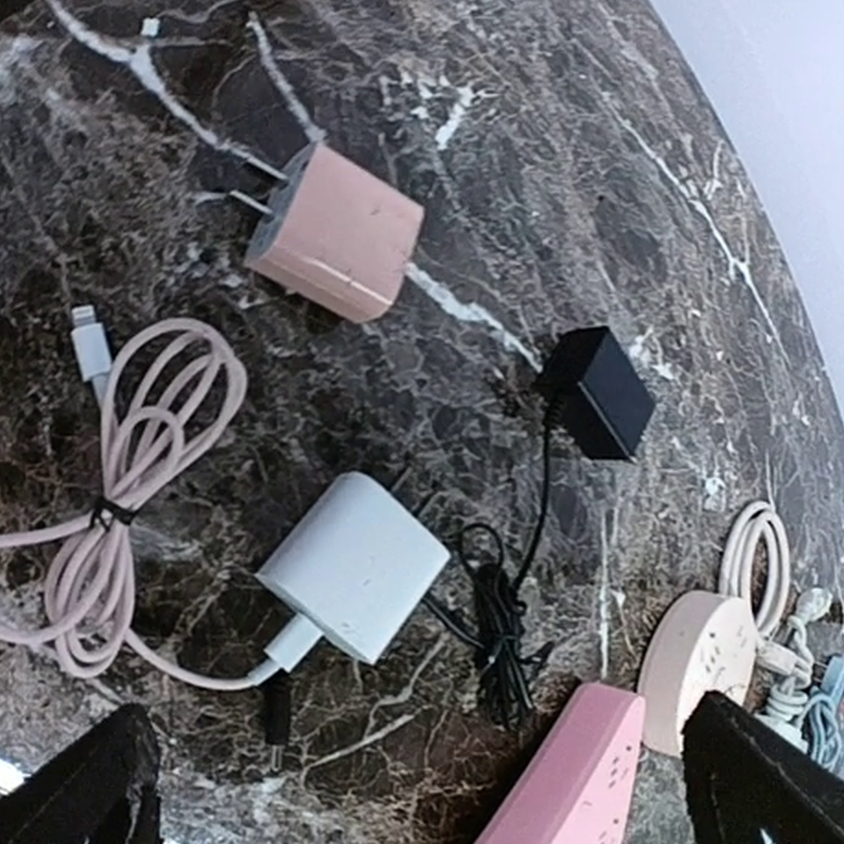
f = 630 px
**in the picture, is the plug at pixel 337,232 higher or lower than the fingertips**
higher

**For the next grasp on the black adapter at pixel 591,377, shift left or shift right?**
right

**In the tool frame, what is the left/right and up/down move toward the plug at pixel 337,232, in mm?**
left: 24 millimeters, up: 61 millimeters

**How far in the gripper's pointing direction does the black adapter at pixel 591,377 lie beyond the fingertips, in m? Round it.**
0.17 meters

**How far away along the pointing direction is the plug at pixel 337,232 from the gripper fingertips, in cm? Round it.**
12 centimeters

